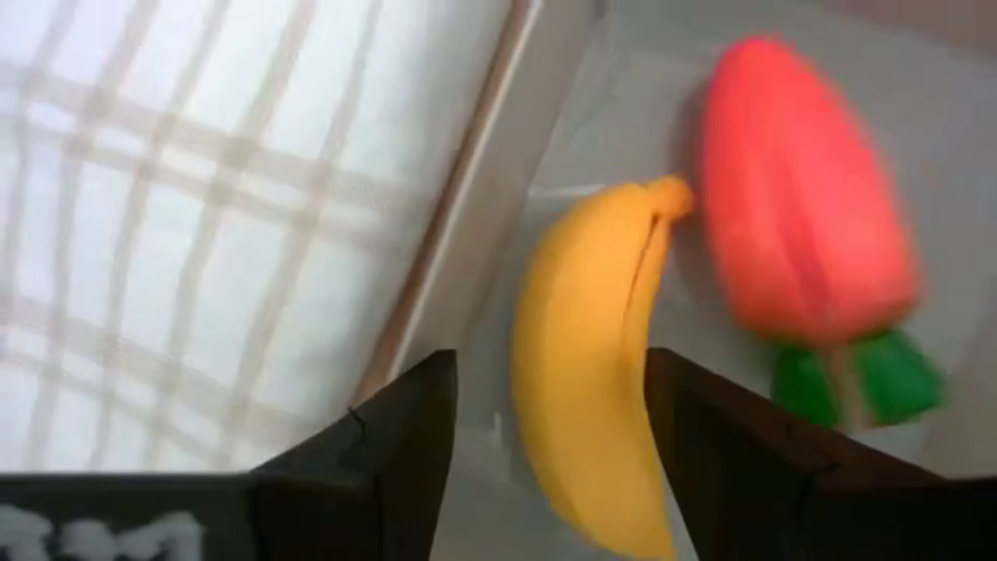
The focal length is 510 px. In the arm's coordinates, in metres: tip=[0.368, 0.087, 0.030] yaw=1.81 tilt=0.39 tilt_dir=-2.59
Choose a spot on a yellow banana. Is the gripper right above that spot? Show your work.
Yellow banana: at (584, 366)
Spot straight below the gripper: (549, 367)
Error right in the image ≈ 0.008 m
Error up in the image ≈ 0.001 m
Image right, in the arm's axes = (cos(yaw), sin(yaw)) = (cos(1.81), sin(1.81)) = (-0.237, 0.972)
Image up, in the arm's axes = (-sin(yaw), cos(yaw)) = (-0.972, -0.237)
Move = error right × image right + error up × image up = 0.008 × (-0.237, 0.972) + 0.001 × (-0.972, -0.237) = (-0.003, 0.008) m
New position = tip + move = (0.368, 0.087) + (-0.003, 0.008) = (0.365, 0.095) m
Distance to move = √((-0.003)² + 0.008²) = 0.009 m
Lined up (within 0.02 m)? 0.009 < 0.02, so yes
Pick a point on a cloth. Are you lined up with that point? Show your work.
Cloth: at (204, 203)
Spot straight below the gripper: (549, 367)
Error right in the image ≈ -0.086 m
Error up in the image ≈ 0.039 m
Image right, in the arm's axes = (cos(yaw), sin(yaw)) = (cos(1.81), sin(1.81)) = (-0.237, 0.972)
Image up, in the arm's axes = (-sin(yaw), cos(yaw)) = (-0.972, -0.237)
Move = error right × image right + error up × image up = -0.086 × (-0.237, 0.972) + 0.039 × (-0.972, -0.237) = (-0.018, -0.093) m
New position = tip + move = (0.368, 0.087) + (-0.018, -0.093) = (0.350, -0.006) m
Distance to move = √((-0.018)² + (-0.093)²) = 0.095 m
Lined up (within 0.02 m)? 0.095 ≥ 0.02, so no
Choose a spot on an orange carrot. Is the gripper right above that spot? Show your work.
Orange carrot: at (803, 186)
Spot straight below the gripper: (549, 367)
Error right in the image ≈ 0.049 m
Error up in the image ≈ 0.037 m
Image right, in the arm's axes = (cos(yaw), sin(yaw)) = (cos(1.81), sin(1.81)) = (-0.237, 0.972)
Image up, in the arm's axes = (-sin(yaw), cos(yaw)) = (-0.972, -0.237)
Move = error right × image right + error up × image up = 0.049 × (-0.237, 0.972) + 0.037 × (-0.972, -0.237) = (-0.048, 0.039) m
New position = tip + move = (0.368, 0.087) + (-0.048, 0.039) = (0.320, 0.126) m
Distance to move = √((-0.048)² + 0.039²) = 0.062 m
Lined up (within 0.02 m)? 0.062 ≥ 0.02, so no
